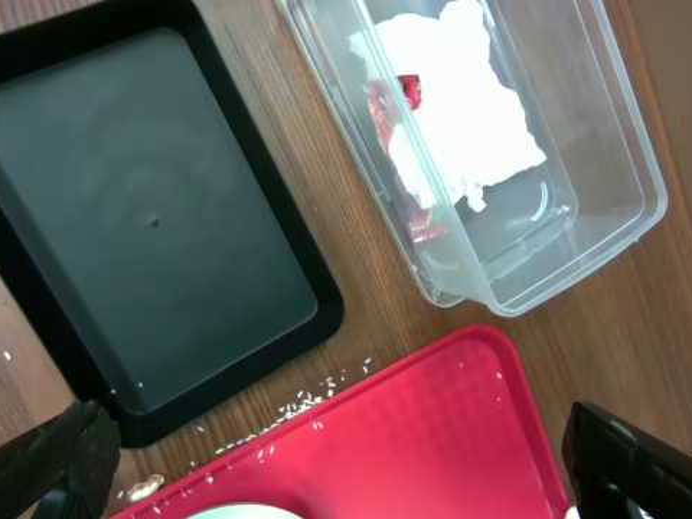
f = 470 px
How far does the camera sit from the surface at (650, 276) (centimetres)?
50.8 cm
Looking at this photo, would you say the surface at (658, 107) is nearer to the camera than the surface at (463, 436)? Return a boolean.
false
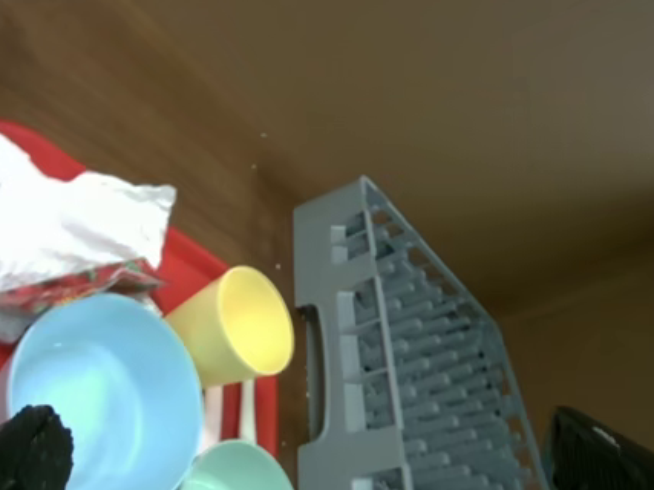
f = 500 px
How far does the camera sit from the surface at (267, 317) (centimetres)?
36.2 cm
Looking at this photo, would you say the surface at (624, 357) is nearer to the camera than the surface at (164, 95)? Return a boolean.
false
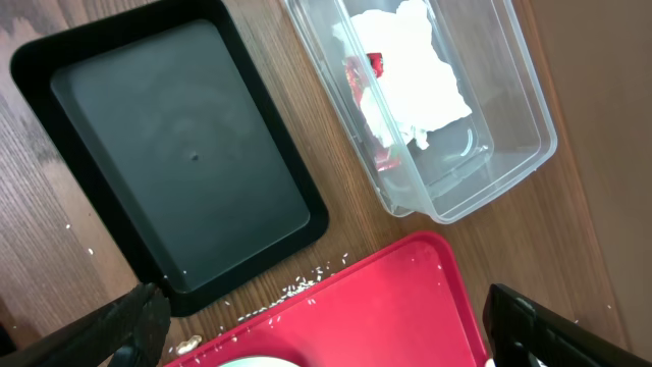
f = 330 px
How far does the camera sit from the surface at (62, 31) (centimetres)?
30.3 cm
Looking at this photo, would you say the surface at (396, 322) is nearer to the camera than the surface at (214, 63)? Return a boolean.
false
